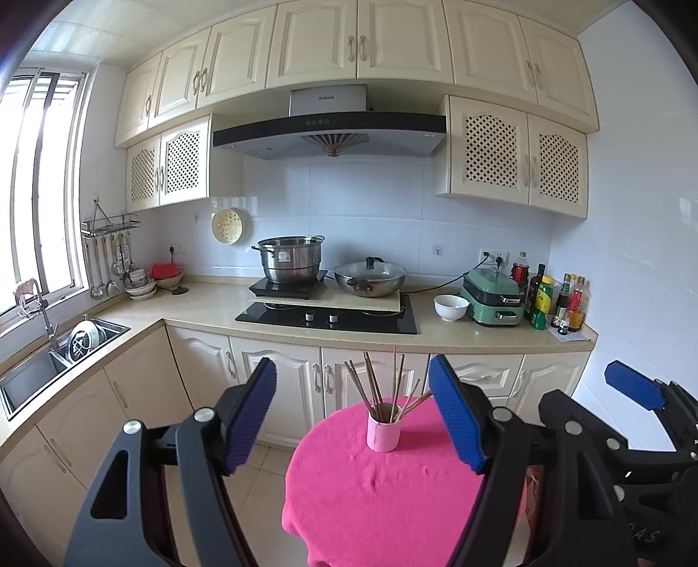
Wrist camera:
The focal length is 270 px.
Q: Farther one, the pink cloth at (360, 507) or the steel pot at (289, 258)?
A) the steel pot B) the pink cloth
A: A)
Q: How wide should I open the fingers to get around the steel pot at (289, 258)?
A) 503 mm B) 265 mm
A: B)
